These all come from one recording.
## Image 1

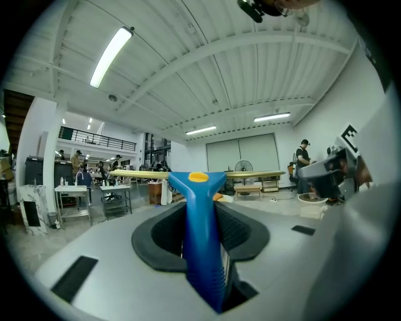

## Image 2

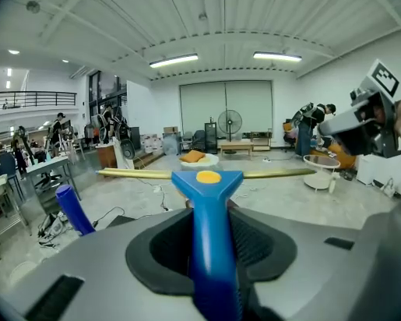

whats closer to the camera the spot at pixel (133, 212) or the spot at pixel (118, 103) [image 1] The spot at pixel (118, 103)
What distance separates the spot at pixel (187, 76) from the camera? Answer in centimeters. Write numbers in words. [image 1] One hundred fifty centimetres
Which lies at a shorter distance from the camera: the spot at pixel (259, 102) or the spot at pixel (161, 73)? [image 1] The spot at pixel (161, 73)
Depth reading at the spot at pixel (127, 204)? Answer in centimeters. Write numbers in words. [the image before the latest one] Two hundred twenty-one centimetres
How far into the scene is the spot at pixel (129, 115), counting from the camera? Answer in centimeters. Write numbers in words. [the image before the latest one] Two hundred forty-three centimetres
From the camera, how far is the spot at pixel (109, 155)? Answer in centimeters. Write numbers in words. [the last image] Two hundred twenty-nine centimetres
